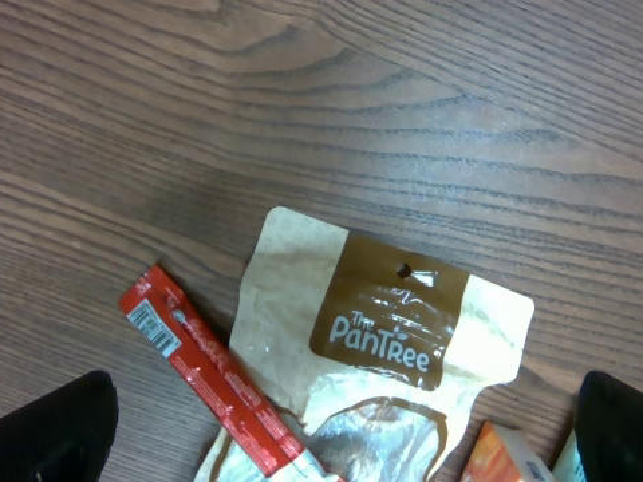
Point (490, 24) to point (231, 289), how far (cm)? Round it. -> 19 cm
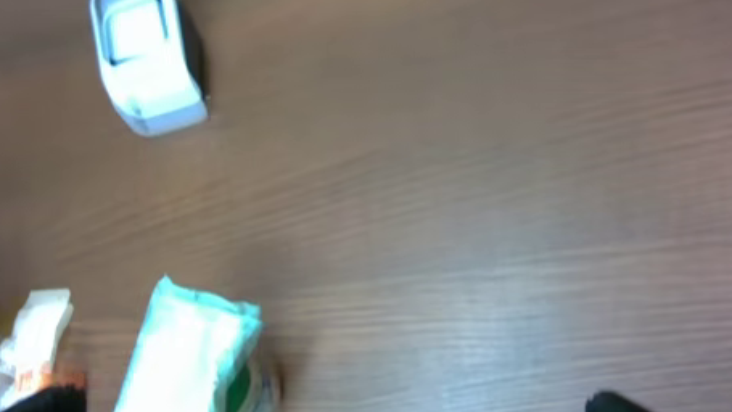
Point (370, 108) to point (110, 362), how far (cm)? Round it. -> 33 cm
